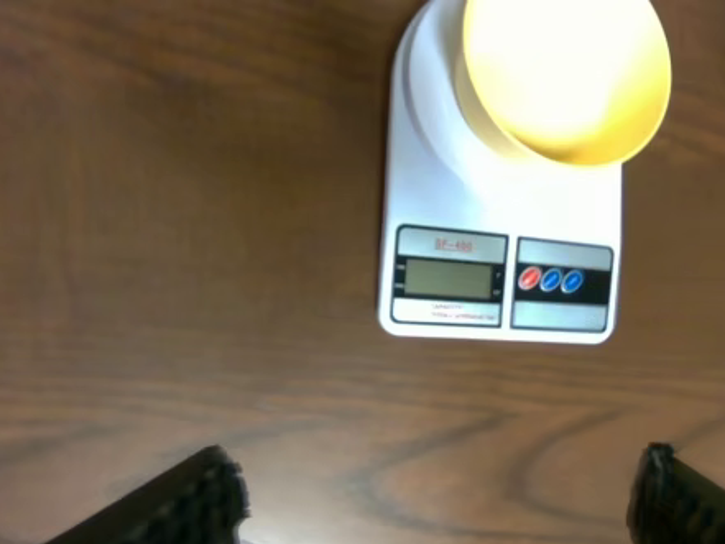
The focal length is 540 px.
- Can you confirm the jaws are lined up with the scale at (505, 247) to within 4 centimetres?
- no
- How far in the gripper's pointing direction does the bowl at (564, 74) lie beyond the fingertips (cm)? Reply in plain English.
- For the fingertips to be even with the bowl at (564, 74), the arm must advance 26.9 centimetres.
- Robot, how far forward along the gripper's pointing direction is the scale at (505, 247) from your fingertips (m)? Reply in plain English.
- The approach depth from the fingertips to the scale at (505, 247) is about 0.227 metres.
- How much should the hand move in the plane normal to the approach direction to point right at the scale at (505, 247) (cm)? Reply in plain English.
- The in-plane displacement from the gripper axis to the scale at (505, 247) amounts to 3.8 centimetres to the right and 4.1 centimetres down.
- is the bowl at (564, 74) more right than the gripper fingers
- yes
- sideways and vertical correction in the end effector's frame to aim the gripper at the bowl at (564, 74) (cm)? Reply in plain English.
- To line the gripper up with the bowl at (564, 74) in its own frame, it should move 7.3 centimetres to the right and 5.2 centimetres up.
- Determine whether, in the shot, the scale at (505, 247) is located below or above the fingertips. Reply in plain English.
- The scale at (505, 247) appears above the fingertips in the shot.
